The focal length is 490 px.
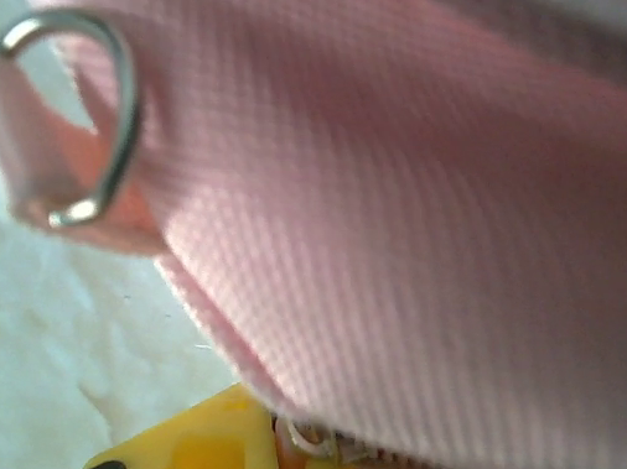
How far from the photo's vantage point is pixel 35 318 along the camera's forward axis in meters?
0.17

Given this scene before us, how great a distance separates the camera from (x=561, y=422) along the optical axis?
0.175 feet

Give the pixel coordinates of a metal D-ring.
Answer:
[81, 121]

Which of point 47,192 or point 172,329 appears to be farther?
point 172,329

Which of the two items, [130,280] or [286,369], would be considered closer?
[286,369]

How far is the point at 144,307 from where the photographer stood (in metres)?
0.16

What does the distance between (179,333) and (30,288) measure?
63 millimetres

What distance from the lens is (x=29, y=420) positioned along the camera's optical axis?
0.572 ft

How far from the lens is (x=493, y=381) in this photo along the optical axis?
0.05 metres

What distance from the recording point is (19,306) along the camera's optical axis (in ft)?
0.57

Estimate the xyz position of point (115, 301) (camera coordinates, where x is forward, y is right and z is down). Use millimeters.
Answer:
(162, -67, 23)

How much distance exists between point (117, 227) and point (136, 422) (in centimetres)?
12.4

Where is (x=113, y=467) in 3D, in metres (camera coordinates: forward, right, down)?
(0.062, -0.026, 0.030)

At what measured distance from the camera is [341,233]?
56 mm

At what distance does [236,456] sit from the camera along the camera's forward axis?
69 mm

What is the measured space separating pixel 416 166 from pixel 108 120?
3.9 centimetres

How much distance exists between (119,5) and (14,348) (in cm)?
16.1

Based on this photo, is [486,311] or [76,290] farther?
[76,290]
